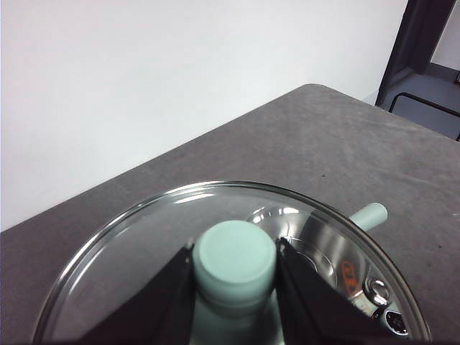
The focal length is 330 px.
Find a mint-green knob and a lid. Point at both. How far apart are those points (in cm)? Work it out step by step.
Mint-green knob: at (235, 253), depth ≈ 10.9 cm
Lid: at (125, 253), depth ≈ 15.8 cm
Gap across the image ≈ 5.4 cm
Depth gap = 15.8 - 10.9 = 4.9 cm
Total distance = sqrt(gap across the image^2 + depth gap^2) = sqrt(5.4^2 + 4.9^2) = 7.3 cm
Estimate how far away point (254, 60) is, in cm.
80.0
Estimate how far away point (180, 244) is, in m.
0.165
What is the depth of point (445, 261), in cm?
55.0
